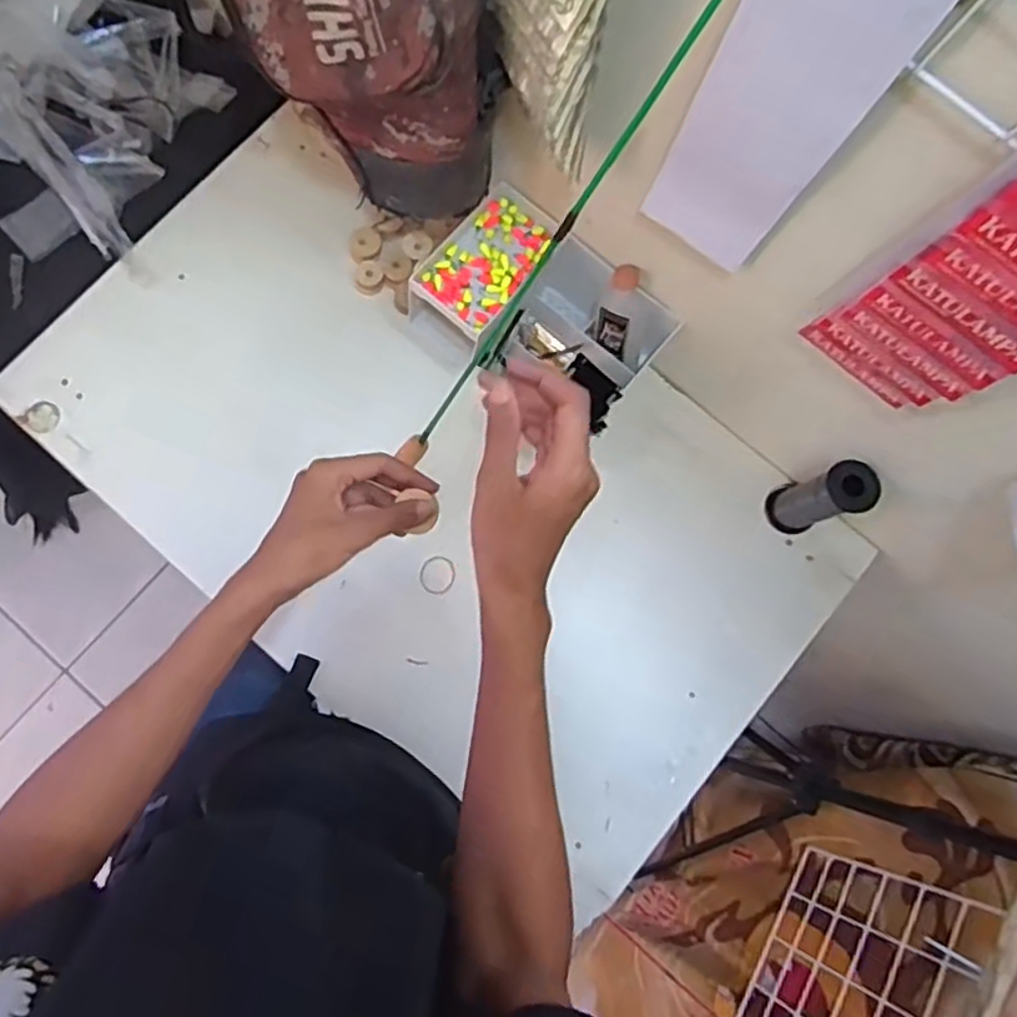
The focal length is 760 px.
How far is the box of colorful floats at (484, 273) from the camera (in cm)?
78.9
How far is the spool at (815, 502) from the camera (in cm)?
74.8
